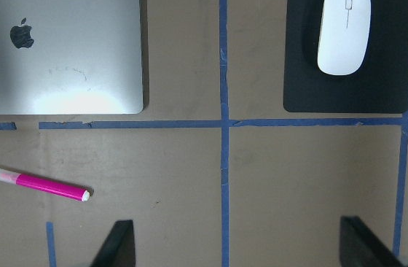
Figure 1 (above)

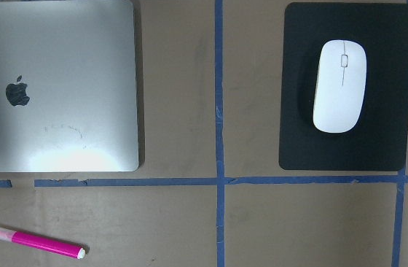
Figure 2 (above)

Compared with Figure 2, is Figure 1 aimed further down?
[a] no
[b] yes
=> b
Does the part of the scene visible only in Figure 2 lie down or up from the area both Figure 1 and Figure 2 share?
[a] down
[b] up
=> b
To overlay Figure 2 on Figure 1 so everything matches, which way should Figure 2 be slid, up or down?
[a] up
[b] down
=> a
